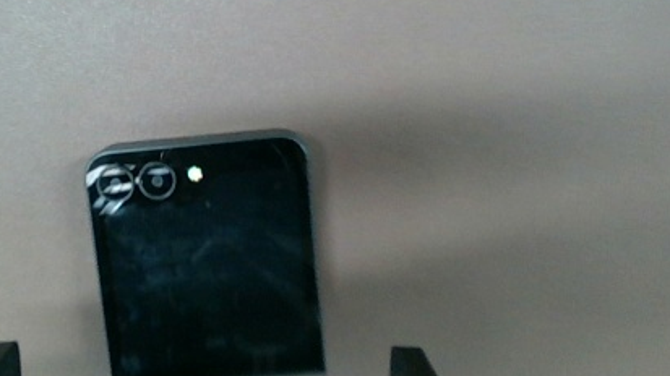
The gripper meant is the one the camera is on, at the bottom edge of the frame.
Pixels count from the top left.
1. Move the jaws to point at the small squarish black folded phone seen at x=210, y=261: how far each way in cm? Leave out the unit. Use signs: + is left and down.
(+0.3, -1.2)
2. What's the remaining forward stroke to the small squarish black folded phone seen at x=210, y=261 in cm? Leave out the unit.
4.5
